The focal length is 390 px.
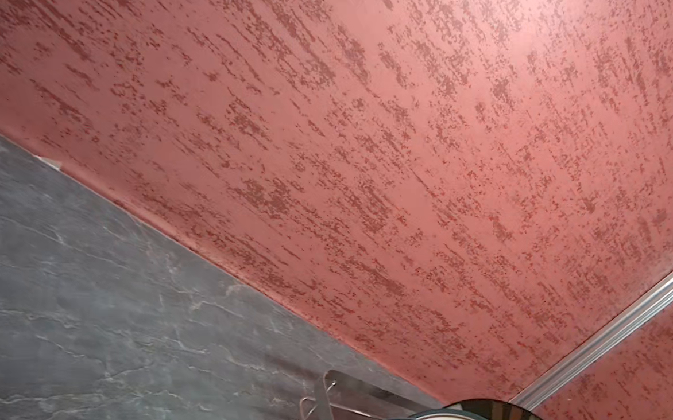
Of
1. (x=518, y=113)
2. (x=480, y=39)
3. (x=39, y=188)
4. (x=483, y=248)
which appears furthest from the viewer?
(x=483, y=248)

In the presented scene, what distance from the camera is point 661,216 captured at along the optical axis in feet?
2.171

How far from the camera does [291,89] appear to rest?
495 mm

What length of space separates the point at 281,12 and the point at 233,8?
0.163ft

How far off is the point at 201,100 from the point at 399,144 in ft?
0.813

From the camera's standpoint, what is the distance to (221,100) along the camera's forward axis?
19.51 inches

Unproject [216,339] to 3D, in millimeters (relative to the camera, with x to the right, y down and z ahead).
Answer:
(-133, 141, 461)

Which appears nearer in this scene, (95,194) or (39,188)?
(39,188)

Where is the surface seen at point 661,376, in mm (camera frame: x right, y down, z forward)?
(674, 322, 681)

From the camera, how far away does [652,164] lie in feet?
1.966

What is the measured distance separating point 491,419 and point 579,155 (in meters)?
0.414

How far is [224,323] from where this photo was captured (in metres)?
0.491

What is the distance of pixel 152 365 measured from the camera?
0.381m

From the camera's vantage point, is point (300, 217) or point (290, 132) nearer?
point (290, 132)

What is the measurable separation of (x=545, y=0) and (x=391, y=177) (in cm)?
28.3

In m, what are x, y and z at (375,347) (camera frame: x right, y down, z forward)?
(0.076, 0.246, 0.713)

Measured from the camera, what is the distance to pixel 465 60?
49.4 cm

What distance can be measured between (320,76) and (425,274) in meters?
0.342

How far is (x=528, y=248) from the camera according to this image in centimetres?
64.6

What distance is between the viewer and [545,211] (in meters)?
0.616

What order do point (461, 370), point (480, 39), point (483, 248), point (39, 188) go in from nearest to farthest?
point (39, 188) < point (480, 39) < point (483, 248) < point (461, 370)

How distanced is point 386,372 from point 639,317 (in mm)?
595

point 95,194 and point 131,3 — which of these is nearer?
point 131,3
